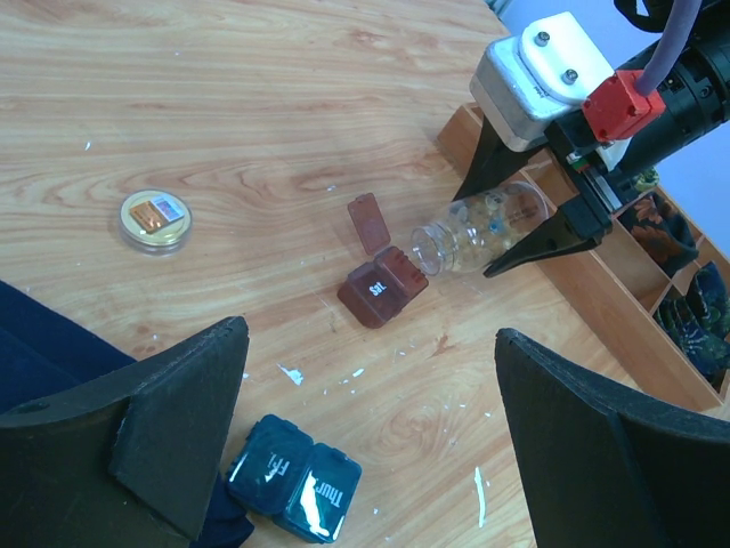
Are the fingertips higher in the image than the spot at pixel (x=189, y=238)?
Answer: No.
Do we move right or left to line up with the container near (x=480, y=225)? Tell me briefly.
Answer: That's right.
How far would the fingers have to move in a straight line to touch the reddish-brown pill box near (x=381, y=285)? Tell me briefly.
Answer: About 145 millimeters straight-line.
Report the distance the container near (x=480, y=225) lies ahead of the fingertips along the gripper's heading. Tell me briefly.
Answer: Looks like 135 millimeters.
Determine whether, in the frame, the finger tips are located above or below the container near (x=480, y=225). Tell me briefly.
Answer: In the frame, the finger tips are below the container near (x=480, y=225).
